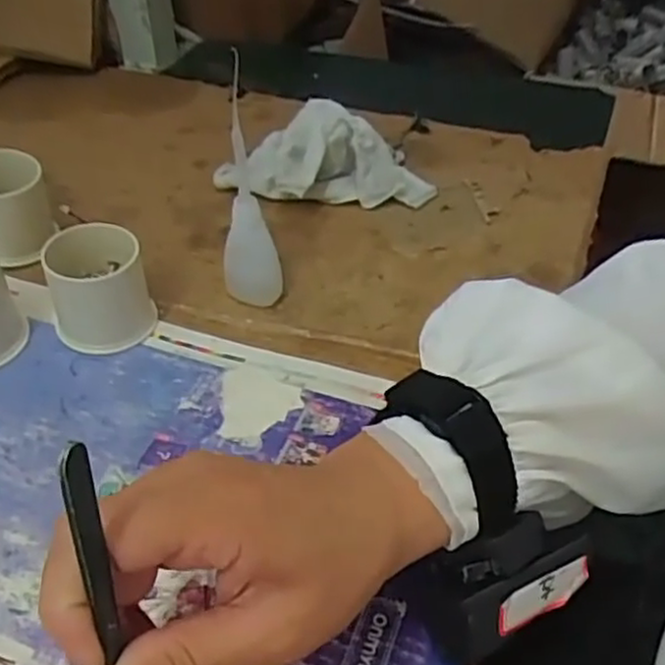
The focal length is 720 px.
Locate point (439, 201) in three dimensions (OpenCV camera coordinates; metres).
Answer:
(0.074, -0.090, 0.521)

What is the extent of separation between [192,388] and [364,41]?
842 millimetres

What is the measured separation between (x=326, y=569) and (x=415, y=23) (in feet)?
3.78

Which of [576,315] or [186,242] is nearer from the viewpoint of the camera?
[576,315]

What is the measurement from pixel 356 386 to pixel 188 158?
0.27m

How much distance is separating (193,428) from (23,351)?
0.378ft

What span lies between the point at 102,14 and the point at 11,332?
39.4 cm

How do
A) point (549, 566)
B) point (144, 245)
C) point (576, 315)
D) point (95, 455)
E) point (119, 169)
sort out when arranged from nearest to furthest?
point (549, 566) < point (576, 315) < point (95, 455) < point (144, 245) < point (119, 169)

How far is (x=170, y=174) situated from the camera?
0.54 metres

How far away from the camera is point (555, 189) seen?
1.747 feet

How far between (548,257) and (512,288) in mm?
166

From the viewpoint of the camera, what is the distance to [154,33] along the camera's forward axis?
0.69 meters

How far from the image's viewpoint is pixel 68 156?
1.767 ft

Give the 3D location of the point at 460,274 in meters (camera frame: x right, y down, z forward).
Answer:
(0.079, -0.035, 0.460)

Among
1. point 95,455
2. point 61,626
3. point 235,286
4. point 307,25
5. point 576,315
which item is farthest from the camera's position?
point 307,25

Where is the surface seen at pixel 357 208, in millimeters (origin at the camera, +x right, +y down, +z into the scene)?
(17, -84, 515)

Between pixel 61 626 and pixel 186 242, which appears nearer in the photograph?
pixel 61 626

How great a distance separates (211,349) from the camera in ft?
1.32

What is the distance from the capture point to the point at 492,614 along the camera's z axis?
25.7 centimetres

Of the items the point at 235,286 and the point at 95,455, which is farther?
the point at 235,286

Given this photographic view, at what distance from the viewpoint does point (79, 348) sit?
39.6 cm

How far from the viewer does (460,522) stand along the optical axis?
0.26 metres

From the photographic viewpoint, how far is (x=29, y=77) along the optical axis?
0.67 metres
